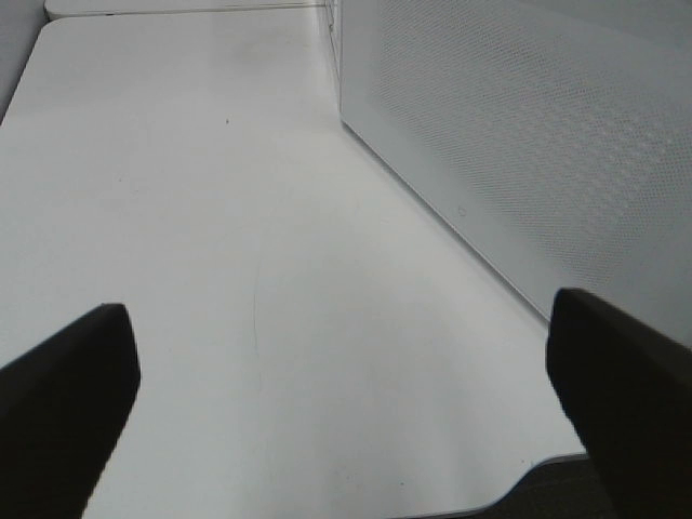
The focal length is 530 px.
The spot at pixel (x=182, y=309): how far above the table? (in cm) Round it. about 0 cm
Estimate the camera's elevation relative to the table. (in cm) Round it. about 36 cm
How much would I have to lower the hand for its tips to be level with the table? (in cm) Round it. about 25 cm
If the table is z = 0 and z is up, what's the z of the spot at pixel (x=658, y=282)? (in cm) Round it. about 11 cm
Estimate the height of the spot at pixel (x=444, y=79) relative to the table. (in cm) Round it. about 13 cm
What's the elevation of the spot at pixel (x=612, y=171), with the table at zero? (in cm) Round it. about 15 cm
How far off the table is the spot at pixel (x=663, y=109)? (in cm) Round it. about 20 cm
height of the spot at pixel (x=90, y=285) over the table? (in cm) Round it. about 0 cm
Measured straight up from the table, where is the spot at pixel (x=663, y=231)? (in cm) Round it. about 14 cm
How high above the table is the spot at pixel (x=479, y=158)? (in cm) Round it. about 9 cm
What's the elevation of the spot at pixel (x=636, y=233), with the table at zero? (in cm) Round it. about 13 cm
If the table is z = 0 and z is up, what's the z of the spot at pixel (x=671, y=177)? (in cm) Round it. about 17 cm
